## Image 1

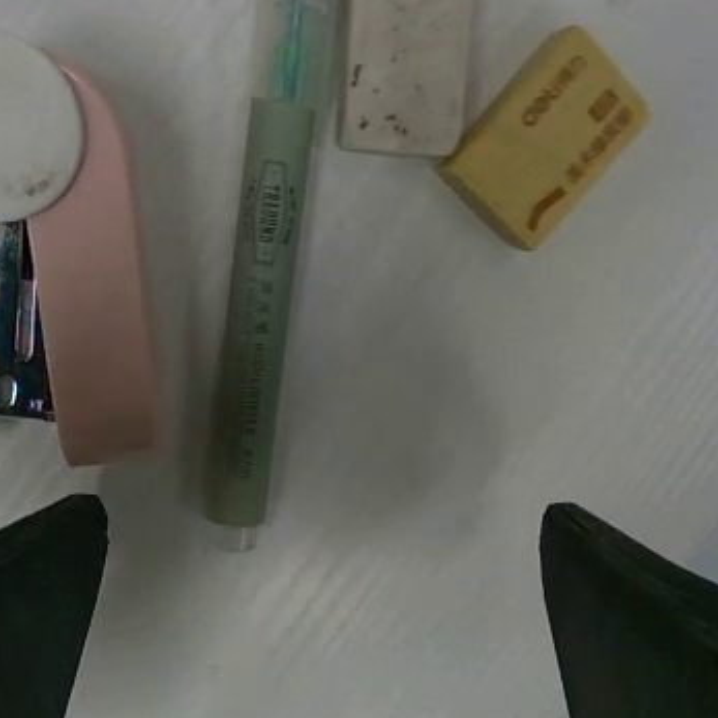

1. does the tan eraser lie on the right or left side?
right
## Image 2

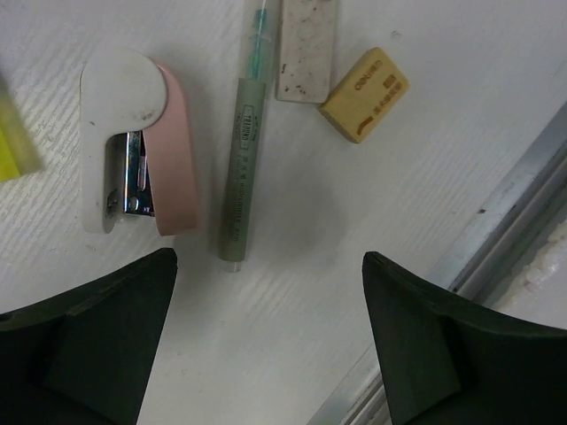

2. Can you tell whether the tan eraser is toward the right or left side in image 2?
right
